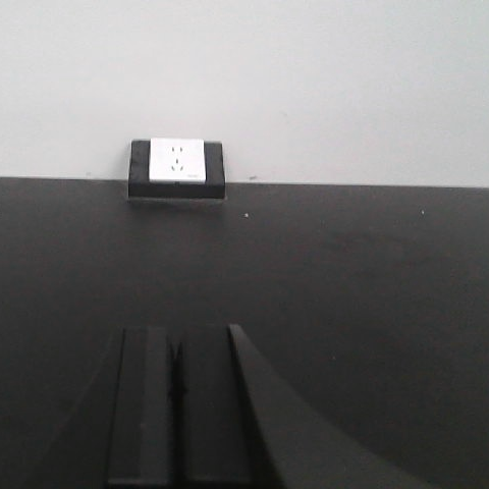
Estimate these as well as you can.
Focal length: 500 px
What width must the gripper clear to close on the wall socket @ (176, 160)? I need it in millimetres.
about 85 millimetres

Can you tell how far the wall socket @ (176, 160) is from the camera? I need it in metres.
about 0.776 metres

